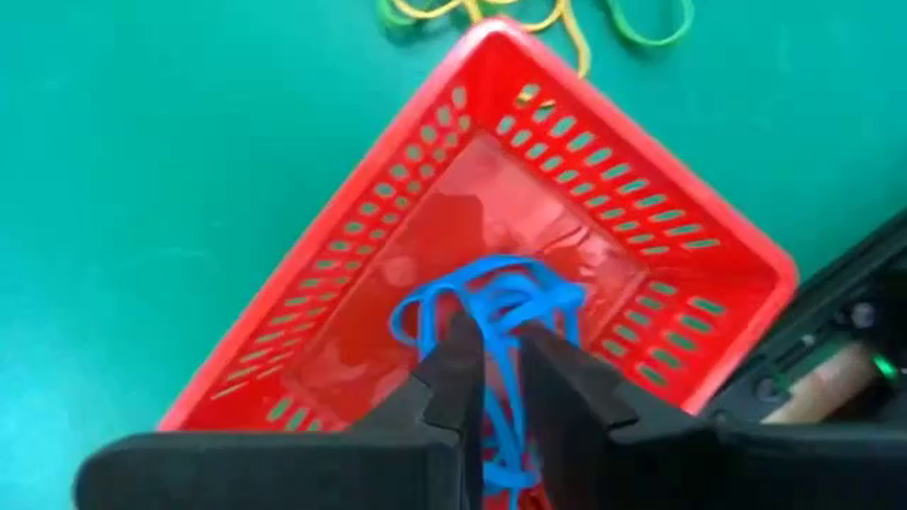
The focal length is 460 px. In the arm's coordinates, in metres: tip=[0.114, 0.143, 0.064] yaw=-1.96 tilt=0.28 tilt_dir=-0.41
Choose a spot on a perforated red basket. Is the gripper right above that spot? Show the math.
Perforated red basket: pixel (457, 224)
Spot straight below the gripper: (485, 294)
Gap right in the picture ≈ -0.011 m
Gap up in the picture ≈ 0.026 m
Picture right, in the arm's axes = (cos(yaw), sin(yaw)) = (cos(-1.96), sin(-1.96)) = (-0.379, -0.925)
Picture up, in the arm's axes = (-sin(yaw), cos(yaw)) = (0.925, -0.379)
Move = gap right × picture right + gap up × picture up = -0.011 × (-0.379, -0.925) + 0.026 × (0.925, -0.379) = (0.028, 0.000) m
Goal = tip + move = (0.114, 0.143) + (0.028, 0.000) = (0.142, 0.143) m
Length of the move = √(0.028² + 0.000²) = 0.028 m
Lined up (within 0.02 m)? 0.028 ≥ 0.02, so no
